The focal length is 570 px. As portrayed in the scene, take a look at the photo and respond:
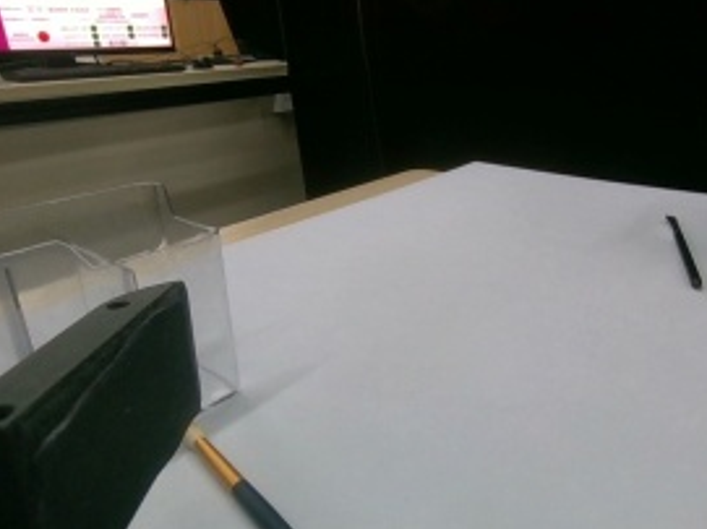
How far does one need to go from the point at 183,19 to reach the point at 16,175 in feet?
3.629

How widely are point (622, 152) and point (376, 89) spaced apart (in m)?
0.758

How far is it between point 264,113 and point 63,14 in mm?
615

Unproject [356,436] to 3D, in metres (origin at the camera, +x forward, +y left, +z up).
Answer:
(0.259, -0.002, -0.078)

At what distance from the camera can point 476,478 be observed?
0.745 feet

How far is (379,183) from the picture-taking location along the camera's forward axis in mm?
760

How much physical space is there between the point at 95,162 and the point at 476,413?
1.529 meters

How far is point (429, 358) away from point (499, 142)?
47.75 inches

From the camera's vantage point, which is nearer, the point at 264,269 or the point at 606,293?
the point at 606,293

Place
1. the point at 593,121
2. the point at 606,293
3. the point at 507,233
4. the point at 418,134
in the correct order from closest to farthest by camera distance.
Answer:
the point at 606,293 < the point at 507,233 < the point at 593,121 < the point at 418,134

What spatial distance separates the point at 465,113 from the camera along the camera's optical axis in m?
1.472

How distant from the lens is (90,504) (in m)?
0.065

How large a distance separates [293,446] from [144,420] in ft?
0.617

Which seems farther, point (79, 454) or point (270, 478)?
point (270, 478)

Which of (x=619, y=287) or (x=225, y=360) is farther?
(x=619, y=287)

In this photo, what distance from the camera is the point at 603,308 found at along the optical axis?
352 mm

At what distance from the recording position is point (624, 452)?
0.762 feet

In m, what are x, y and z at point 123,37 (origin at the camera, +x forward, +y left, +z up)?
(1.808, 0.695, 0.695)

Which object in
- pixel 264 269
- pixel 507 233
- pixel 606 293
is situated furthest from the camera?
pixel 507 233

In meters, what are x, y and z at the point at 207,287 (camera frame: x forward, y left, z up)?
(0.266, 0.065, -0.011)

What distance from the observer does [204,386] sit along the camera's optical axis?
0.914ft

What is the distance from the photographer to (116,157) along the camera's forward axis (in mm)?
1606

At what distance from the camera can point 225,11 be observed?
2.366 metres
